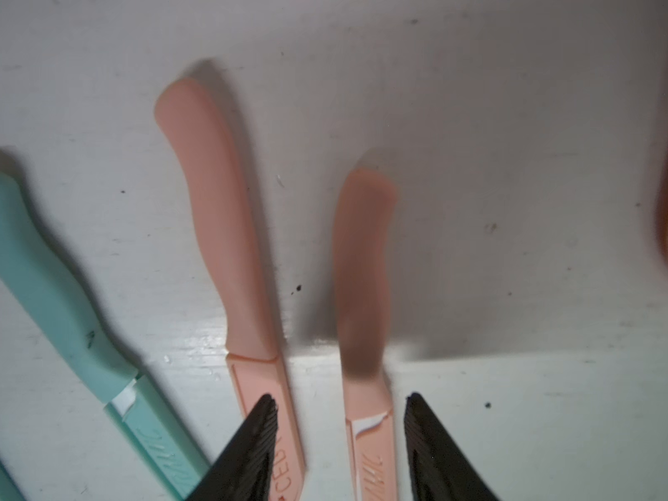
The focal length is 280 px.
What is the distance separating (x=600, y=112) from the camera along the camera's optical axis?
83mm

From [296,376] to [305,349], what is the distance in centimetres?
1.3

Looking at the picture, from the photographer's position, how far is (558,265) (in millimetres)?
97

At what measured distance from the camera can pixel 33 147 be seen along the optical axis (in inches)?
3.59

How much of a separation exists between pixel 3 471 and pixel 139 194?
0.150m

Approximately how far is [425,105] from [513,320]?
0.078m

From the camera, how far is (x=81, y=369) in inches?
4.18

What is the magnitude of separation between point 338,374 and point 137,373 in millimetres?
80

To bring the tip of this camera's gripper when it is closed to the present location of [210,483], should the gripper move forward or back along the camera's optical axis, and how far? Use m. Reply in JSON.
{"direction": "back", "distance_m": 0.033}

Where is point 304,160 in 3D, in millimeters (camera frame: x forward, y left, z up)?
(90, 9, 27)

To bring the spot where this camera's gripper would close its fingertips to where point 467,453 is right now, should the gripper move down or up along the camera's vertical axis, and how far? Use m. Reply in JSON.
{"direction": "down", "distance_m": 0.033}

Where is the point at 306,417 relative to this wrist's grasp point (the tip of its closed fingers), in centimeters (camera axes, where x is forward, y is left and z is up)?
(2.5, 1.3, -1.7)

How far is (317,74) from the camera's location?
83 mm

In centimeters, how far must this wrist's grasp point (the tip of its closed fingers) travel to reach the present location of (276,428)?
2.3

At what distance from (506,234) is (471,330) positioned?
3.5 centimetres

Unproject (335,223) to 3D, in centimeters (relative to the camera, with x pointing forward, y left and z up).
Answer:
(9.4, 0.0, 0.8)

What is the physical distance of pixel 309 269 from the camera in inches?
3.99

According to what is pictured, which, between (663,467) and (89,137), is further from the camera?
(663,467)

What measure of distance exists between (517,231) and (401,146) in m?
0.048

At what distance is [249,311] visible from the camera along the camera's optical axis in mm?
99

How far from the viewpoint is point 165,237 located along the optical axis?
99 mm

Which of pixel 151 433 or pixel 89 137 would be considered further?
pixel 151 433

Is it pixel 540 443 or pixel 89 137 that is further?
pixel 540 443

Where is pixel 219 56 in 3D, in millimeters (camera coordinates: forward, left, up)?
(82, 34, 53)

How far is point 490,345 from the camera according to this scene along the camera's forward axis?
0.107 meters
